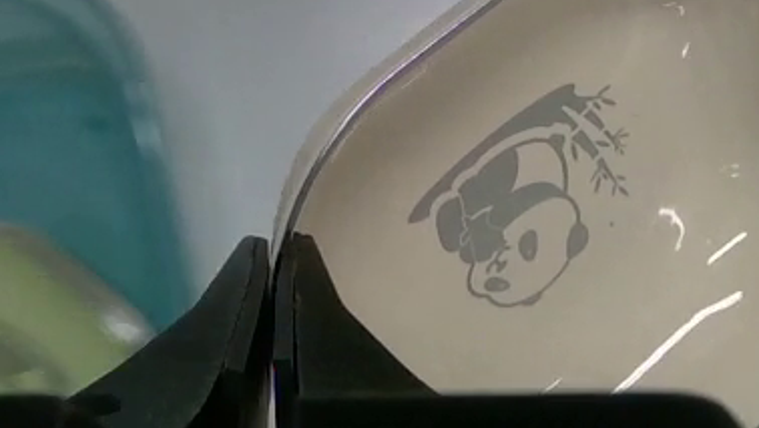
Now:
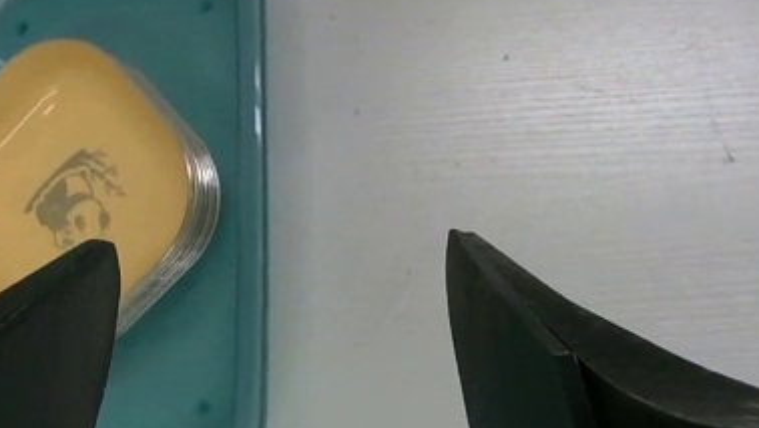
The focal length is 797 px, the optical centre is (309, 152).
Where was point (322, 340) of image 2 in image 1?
out of view
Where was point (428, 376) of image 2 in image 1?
out of view
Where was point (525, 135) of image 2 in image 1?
hidden
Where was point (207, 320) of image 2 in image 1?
out of view
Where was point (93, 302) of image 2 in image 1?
on the gripper
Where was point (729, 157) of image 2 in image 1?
hidden
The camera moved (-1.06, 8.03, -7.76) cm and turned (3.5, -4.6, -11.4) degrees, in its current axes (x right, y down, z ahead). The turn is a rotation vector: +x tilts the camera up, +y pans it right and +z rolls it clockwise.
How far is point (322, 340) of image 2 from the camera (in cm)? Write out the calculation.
In image 1: out of view, so can't triangulate
Estimated depth: about 42.6 cm
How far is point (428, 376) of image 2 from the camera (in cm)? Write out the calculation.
In image 1: out of view, so can't triangulate
Estimated depth: about 40.9 cm
